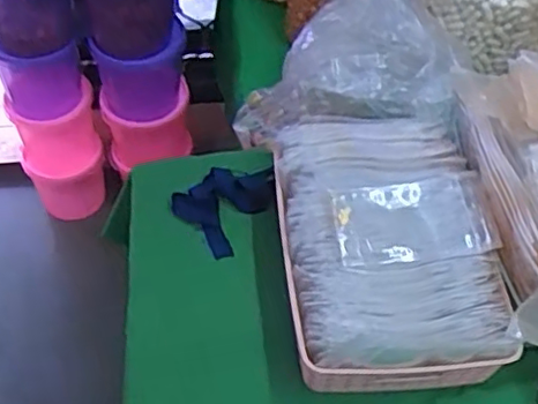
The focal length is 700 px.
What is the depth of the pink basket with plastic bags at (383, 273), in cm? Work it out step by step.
Opposite edges: (398, 119), (398, 391)
True span ≈ 31.6 cm
Span in pixels = 391 − 119 = 272 px
Depth = focal length × true span / span in pixels = 700 × 31.6 / 272 = 81.3 cm
